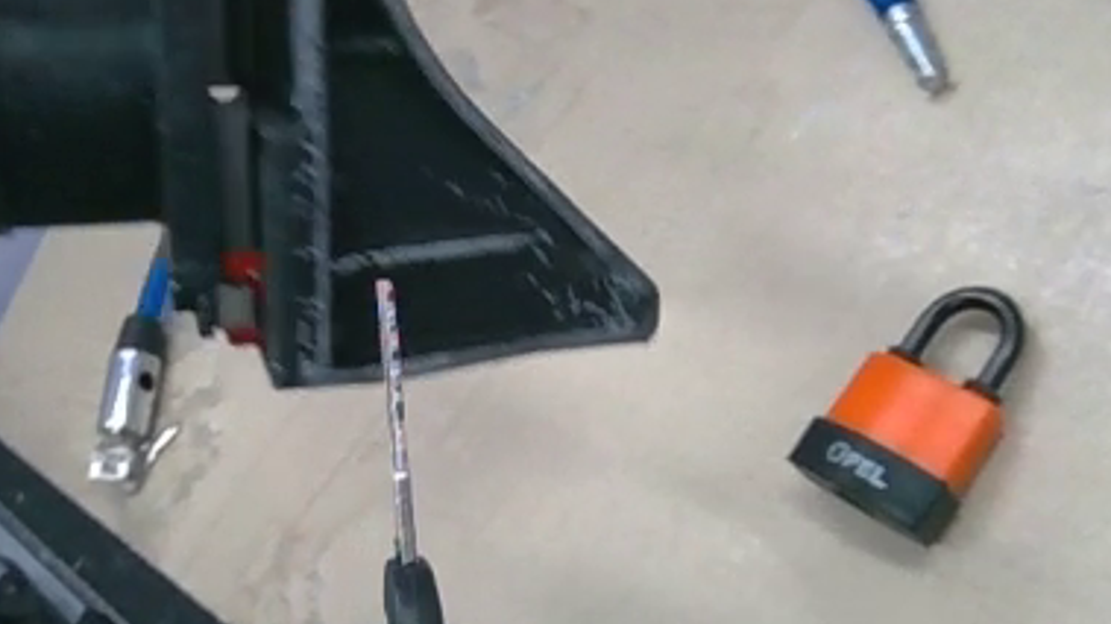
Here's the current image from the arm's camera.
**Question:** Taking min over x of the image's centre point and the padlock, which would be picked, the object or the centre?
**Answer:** the centre

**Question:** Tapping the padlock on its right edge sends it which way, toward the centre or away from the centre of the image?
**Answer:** toward the centre

